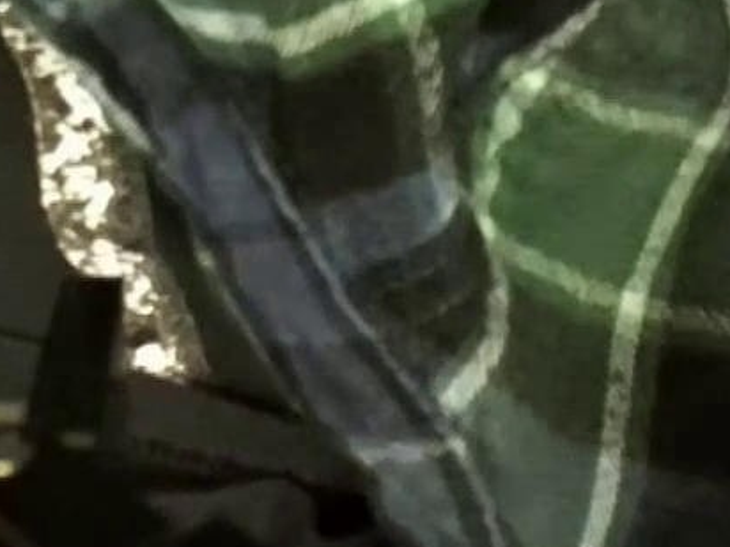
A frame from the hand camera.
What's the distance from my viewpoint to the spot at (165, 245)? Its depth is about 19.9 centimetres.
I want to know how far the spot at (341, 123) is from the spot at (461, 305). The distance is about 3.0 centimetres.
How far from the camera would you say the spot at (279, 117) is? It's roughly 15.5 centimetres from the lens.
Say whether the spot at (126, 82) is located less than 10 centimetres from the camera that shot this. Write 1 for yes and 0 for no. 0
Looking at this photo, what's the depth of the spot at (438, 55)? Roughly 15.5 centimetres from the viewpoint.
